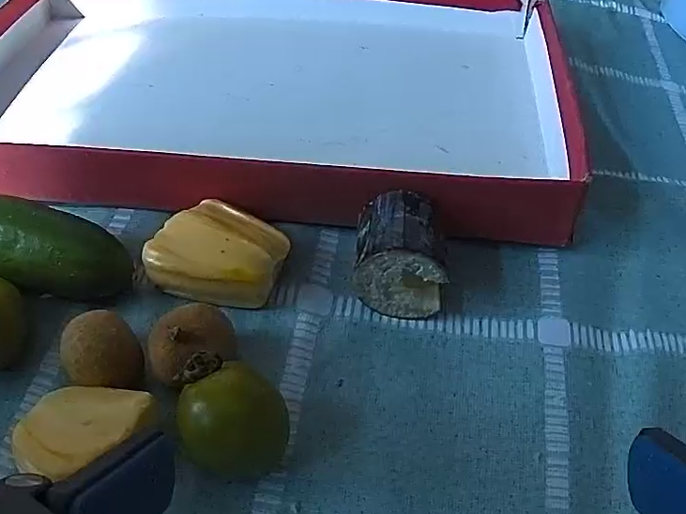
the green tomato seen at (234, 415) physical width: 3.3 cm
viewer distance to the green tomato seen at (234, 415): 19.3 cm
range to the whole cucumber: 23.1 cm
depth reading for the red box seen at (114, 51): 36.9 cm
